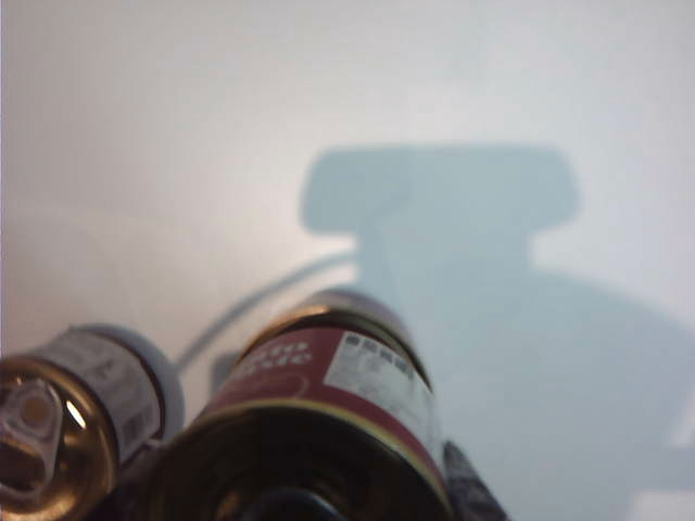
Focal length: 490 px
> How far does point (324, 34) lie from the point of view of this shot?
15.4 centimeters
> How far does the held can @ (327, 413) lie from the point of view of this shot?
8.2 centimeters
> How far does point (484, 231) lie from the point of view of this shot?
15.6 centimeters
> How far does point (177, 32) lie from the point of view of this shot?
15.6 centimeters
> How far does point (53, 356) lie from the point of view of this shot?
13.7 centimeters
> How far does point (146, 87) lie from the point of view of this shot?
15.8 centimeters
